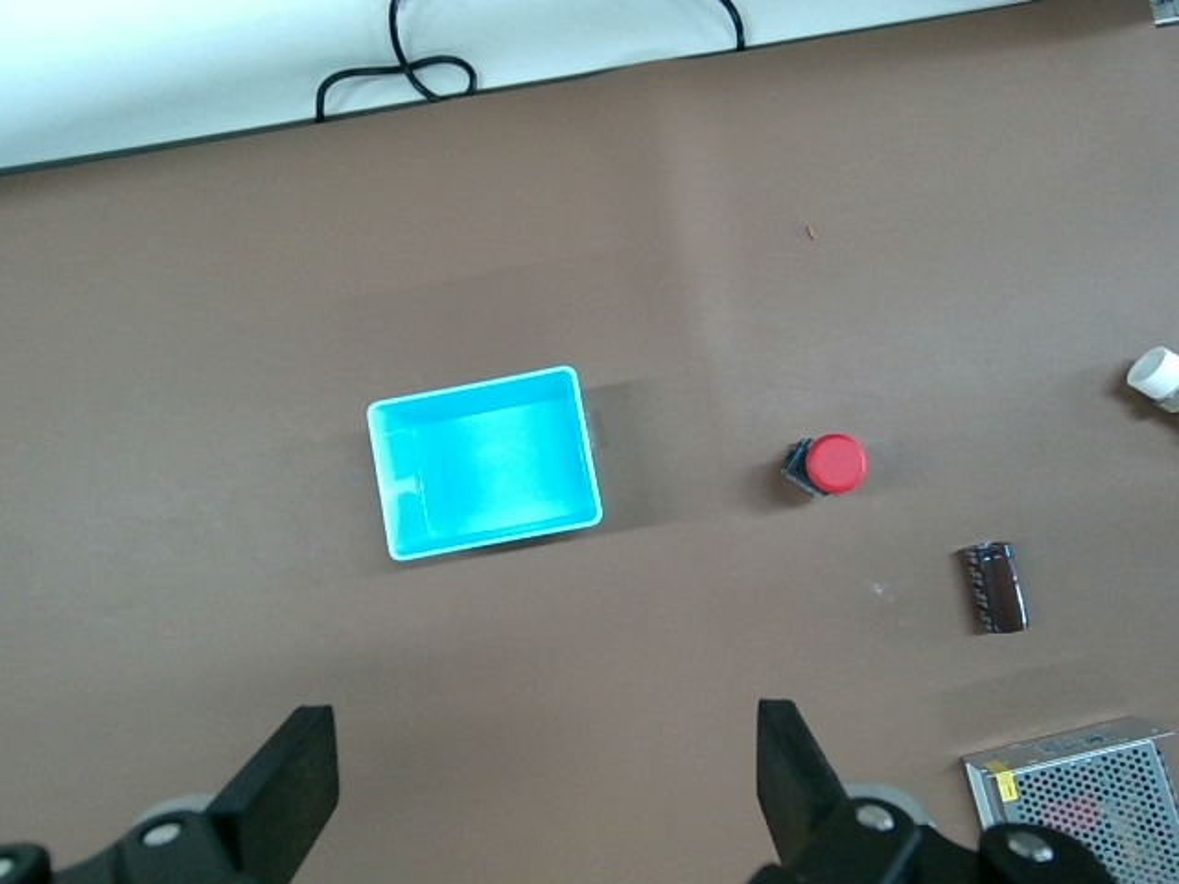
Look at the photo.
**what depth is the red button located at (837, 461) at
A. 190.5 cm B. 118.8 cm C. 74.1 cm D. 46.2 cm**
D

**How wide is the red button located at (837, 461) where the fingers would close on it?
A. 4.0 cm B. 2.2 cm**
A

